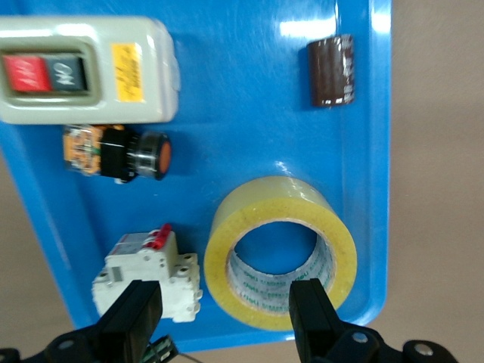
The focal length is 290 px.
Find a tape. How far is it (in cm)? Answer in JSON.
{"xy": [254, 296], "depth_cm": 23.0}
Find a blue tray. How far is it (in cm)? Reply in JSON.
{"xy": [246, 124], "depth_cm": 22.0}
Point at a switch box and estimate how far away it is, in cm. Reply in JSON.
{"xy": [72, 69], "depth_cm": 15.7}
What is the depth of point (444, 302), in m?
0.28
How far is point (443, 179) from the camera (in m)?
0.24
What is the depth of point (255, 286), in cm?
24.2
